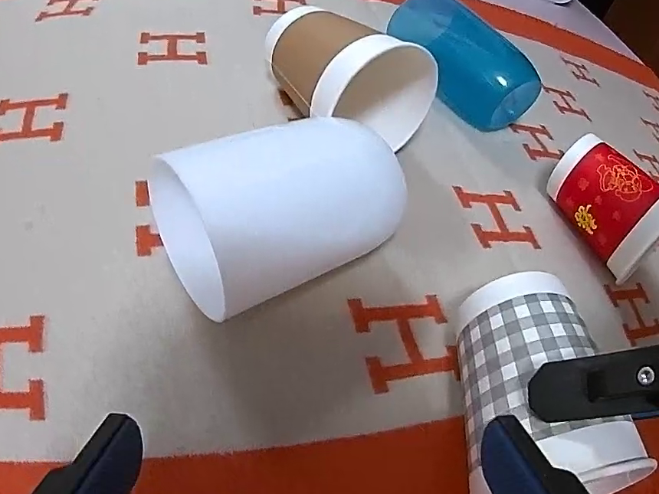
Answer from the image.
Grasp planning: width of the white cup at (254, 213)?
A) 4 cm
B) 6 cm
C) 9 cm
D) 3 cm
Answer: B
Okay, and how long is the white cup at (254, 213)?
A) 5 cm
B) 22 cm
C) 47 cm
D) 10 cm
Answer: D
What is the distance between the camera and the red paper cup at (608, 198)?
A) 23 cm
B) 89 cm
C) 45 cm
D) 177 cm
Answer: A
